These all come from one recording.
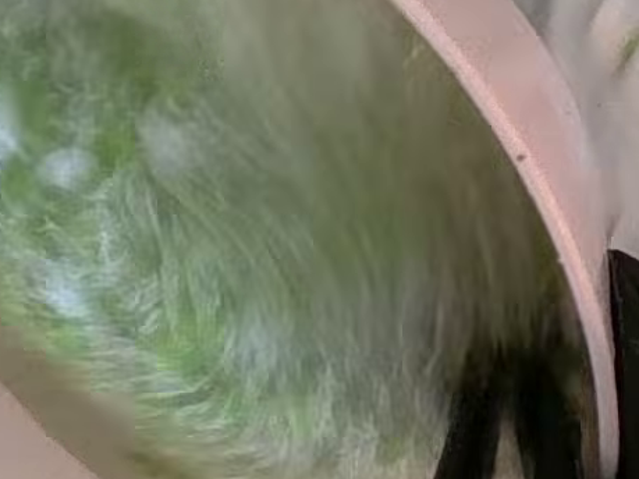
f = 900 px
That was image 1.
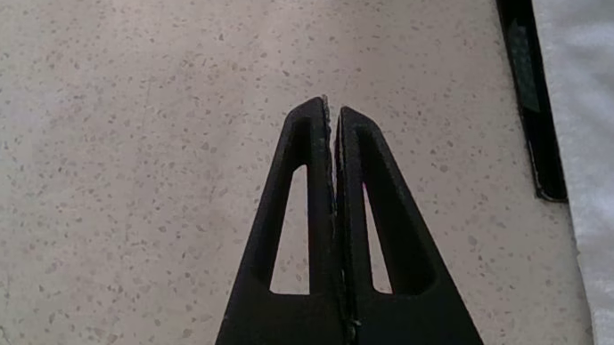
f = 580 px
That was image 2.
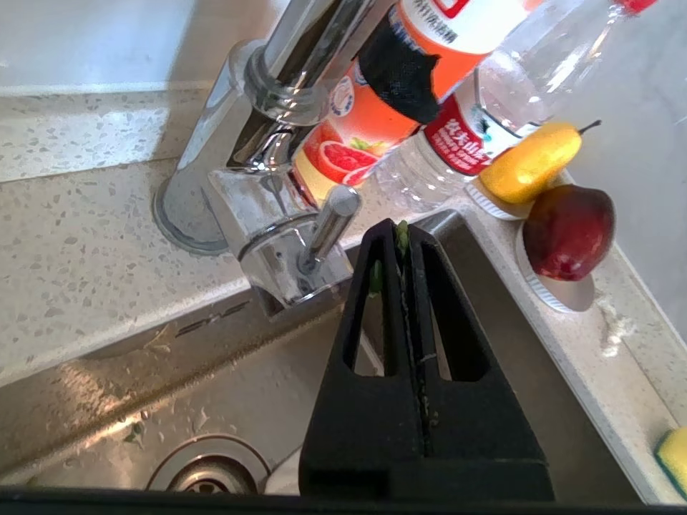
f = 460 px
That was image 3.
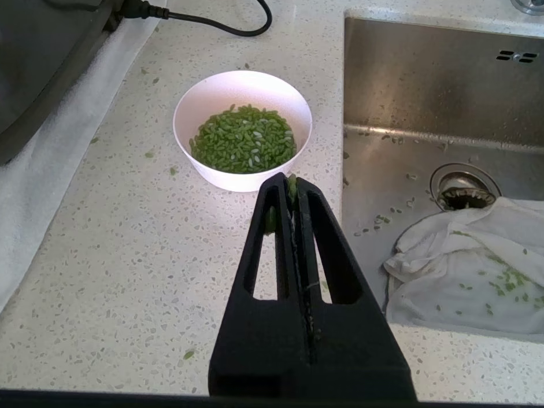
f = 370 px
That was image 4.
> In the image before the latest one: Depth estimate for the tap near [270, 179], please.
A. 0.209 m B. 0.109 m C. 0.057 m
A
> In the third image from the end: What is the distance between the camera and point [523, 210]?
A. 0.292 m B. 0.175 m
A
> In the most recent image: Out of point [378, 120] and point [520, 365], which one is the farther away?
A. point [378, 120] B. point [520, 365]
A
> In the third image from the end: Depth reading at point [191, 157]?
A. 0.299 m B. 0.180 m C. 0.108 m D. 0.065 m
A
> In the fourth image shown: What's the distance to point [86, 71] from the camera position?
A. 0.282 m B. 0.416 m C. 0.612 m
B
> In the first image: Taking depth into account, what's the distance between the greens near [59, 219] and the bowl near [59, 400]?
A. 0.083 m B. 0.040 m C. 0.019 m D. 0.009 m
B
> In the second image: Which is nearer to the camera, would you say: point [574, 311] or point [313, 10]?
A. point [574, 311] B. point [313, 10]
A
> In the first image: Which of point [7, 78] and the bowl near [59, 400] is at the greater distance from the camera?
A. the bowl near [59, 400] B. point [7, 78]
A
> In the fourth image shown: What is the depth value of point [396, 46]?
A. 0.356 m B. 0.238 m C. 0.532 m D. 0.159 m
C
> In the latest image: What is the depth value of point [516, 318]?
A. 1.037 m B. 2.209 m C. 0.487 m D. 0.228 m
C
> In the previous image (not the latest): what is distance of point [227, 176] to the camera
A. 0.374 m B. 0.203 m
B
